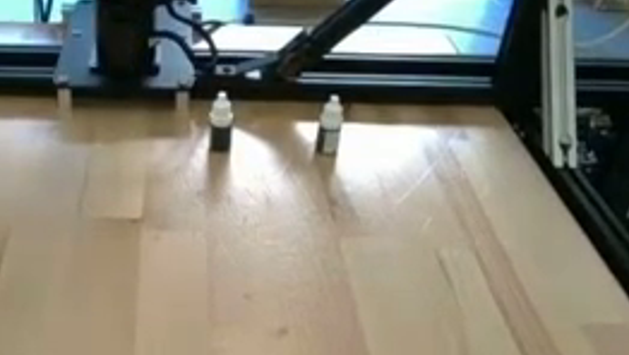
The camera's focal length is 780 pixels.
- Tell me if the spot at pixel (116, 118) is beyond 200 centimetres from the camera.
- No.
- Estimate how far from the lens the spot at pixel (442, 1) is. No need to be exact. Reply in plain English.
- The camera's distance to the spot at pixel (442, 1) comes out to 312 centimetres.
- Determine whether the spot at pixel (618, 298) or the spot at pixel (625, 3) is closer to the camera. Reply in plain English.
- Checking the spot at pixel (618, 298) against the spot at pixel (625, 3), the one with less depth is the spot at pixel (618, 298).
- Say whether the spot at pixel (298, 214) is located less than 40 centimetres from the camera that shot this.
- No.
